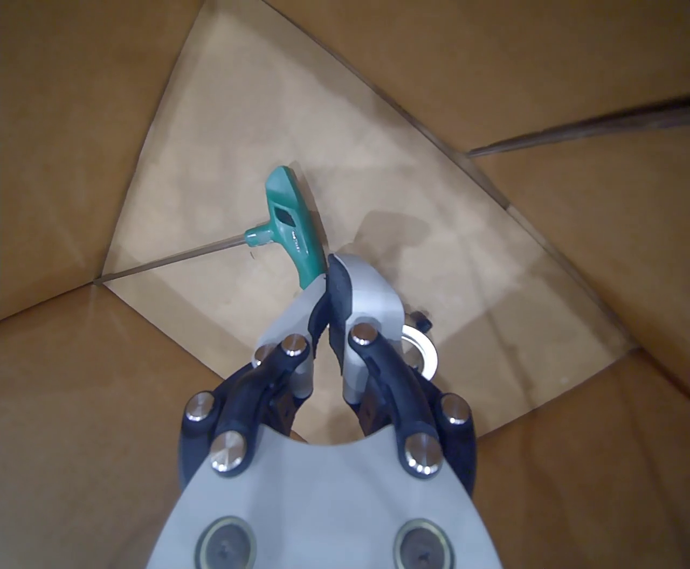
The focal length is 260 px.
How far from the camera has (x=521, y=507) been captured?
125 mm

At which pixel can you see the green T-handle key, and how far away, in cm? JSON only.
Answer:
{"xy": [288, 215], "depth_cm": 12.7}

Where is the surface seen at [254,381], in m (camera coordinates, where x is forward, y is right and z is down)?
(0.072, -0.024, 0.031)

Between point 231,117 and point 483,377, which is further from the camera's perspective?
point 483,377

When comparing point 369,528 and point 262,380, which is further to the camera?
point 262,380

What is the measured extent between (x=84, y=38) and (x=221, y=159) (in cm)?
7.0

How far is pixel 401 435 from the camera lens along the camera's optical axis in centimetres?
6.0

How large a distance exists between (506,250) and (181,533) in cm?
15.4

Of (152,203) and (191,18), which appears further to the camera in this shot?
(152,203)

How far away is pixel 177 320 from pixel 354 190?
0.536 feet

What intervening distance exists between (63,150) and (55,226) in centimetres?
4.6

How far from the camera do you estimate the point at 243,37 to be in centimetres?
11.6

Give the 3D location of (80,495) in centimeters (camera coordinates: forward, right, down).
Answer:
(12.0, -14.0, 12.3)

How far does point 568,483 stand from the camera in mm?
114

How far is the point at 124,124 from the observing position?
0.127 meters

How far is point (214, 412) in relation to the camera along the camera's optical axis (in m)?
0.065

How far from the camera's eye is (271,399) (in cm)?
7.3

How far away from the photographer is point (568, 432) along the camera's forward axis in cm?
13.1
